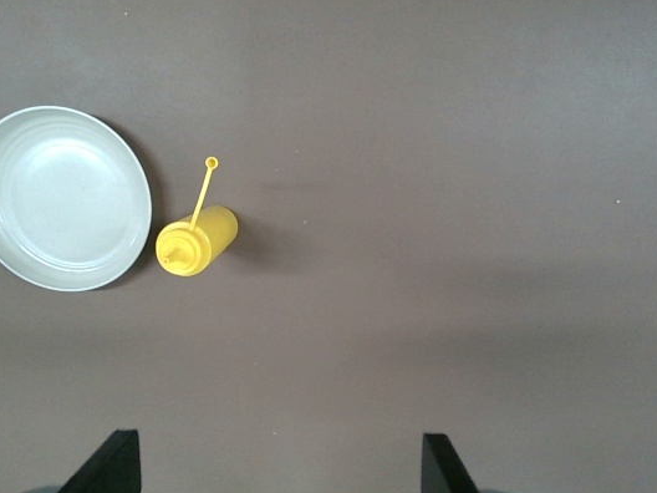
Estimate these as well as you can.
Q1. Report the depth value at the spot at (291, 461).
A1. ~0.600 m

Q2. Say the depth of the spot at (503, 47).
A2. ~0.513 m

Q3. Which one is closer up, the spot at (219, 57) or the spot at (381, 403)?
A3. the spot at (219, 57)

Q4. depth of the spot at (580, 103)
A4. ~0.525 m

